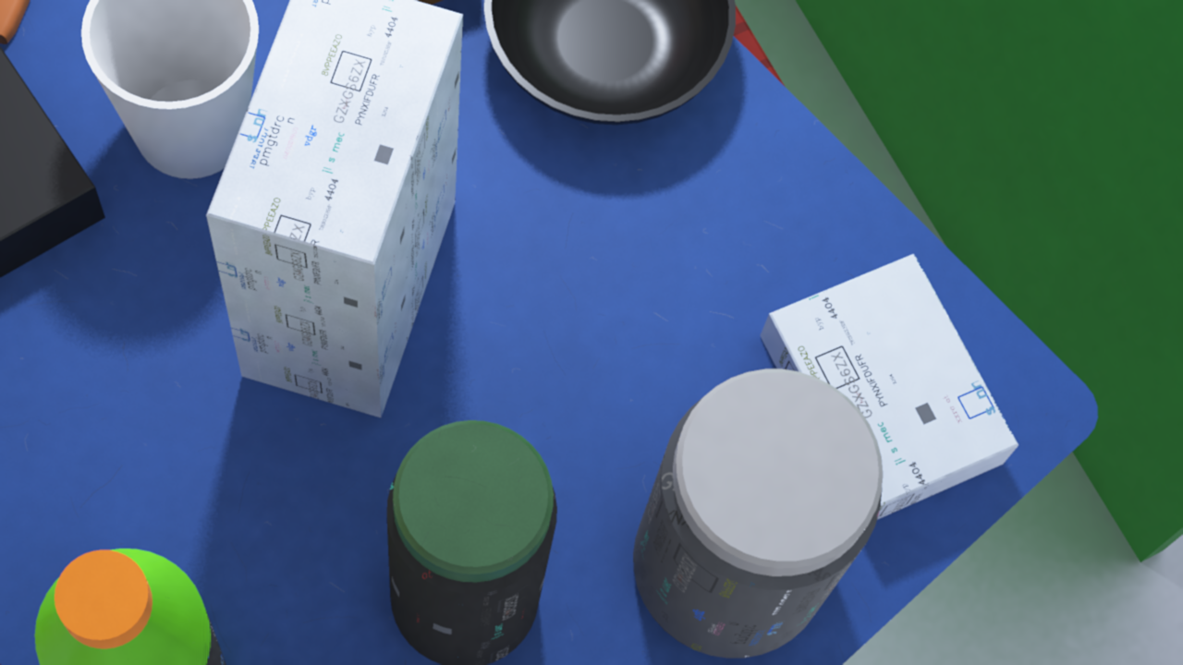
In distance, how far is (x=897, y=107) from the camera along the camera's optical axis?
5.453 feet

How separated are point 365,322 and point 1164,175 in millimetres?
683

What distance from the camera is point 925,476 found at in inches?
35.42

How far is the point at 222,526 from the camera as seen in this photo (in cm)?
89.8

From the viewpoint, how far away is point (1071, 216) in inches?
58.11

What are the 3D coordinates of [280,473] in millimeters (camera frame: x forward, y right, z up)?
(908, -129, -58)

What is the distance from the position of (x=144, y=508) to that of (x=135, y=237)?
4.75 inches

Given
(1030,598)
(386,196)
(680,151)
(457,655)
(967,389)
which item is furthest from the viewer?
(1030,598)

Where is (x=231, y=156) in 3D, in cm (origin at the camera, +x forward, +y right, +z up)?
(77.3, -12.7, 6.2)

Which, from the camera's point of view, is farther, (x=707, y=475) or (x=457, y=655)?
(x=457, y=655)

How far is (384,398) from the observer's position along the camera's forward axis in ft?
2.994

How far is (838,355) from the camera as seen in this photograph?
3.004 feet

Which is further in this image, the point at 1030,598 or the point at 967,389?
the point at 1030,598

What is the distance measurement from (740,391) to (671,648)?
0.501 ft

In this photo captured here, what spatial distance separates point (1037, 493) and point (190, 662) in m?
0.985

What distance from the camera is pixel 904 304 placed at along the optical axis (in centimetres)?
92.6

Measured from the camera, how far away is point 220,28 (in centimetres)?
92.3

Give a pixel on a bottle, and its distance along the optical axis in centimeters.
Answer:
[125,614], 71.3 centimeters
